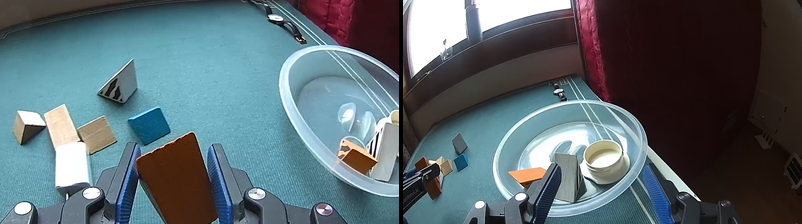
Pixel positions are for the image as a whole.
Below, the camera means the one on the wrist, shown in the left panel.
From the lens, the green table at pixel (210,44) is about 34.3 centimeters away.
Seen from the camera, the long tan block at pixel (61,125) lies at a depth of 21.6 centimeters.
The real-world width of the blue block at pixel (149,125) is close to 3.2 centimeters.
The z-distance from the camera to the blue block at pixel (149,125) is 21.8 centimeters.
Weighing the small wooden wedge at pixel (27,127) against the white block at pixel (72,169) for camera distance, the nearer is the white block.
